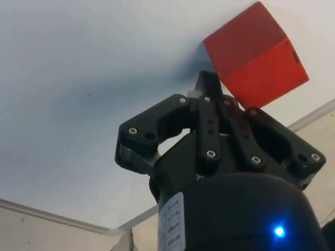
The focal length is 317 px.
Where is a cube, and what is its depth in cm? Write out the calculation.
Position in the image: (254, 55)
Endpoints: (222, 81), (288, 37)
Size in pixels = sqrt((288 - 222)**2 + (81 - 37)**2) = 79 px
Real size ~ 5.1 cm
Depth = focal length * real size / size in pixels = 317 * 5.1 / 79 = 20.5 cm
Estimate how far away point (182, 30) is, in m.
0.240
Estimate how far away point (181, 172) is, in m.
0.134
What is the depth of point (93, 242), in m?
0.532
